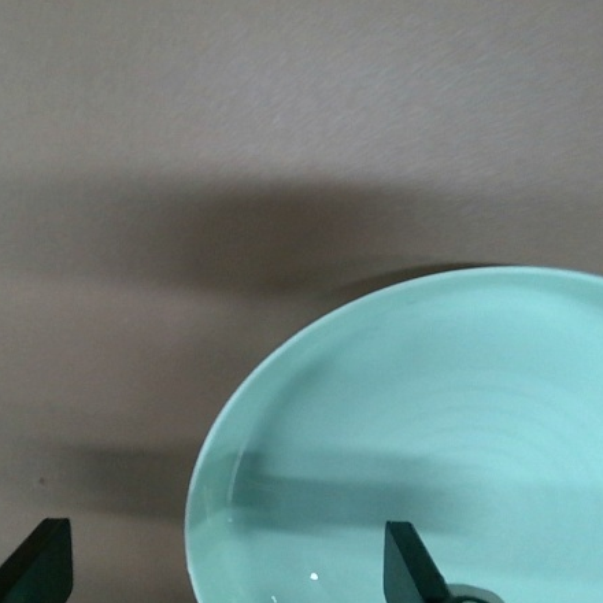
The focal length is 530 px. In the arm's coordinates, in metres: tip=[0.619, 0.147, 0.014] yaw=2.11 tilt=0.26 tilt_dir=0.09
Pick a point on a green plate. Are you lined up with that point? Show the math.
Green plate: pixel (478, 451)
Spot straight below the gripper: (242, 484)
Offset right in the picture ≈ 0.079 m
Offset up in the picture ≈ 0.017 m
Picture right, in the arm's axes = (cos(yaw), sin(yaw)) = (cos(2.11), sin(2.11)) = (-0.513, 0.858)
Picture up, in the arm's axes = (-sin(yaw), cos(yaw)) = (-0.858, -0.513)
Move = offset right · picture right + offset up · picture up = 0.079 · (-0.513, 0.858) + 0.017 · (-0.858, -0.513) = (-0.055, 0.059) m
Goal = tip + move = (0.619, 0.147) + (-0.055, 0.059) = (0.564, 0.206) m
Length of the move = √((-0.055)² + 0.059²) = 0.081 m
Lined up (within 0.02 m)? 0.081 ≥ 0.02, so no
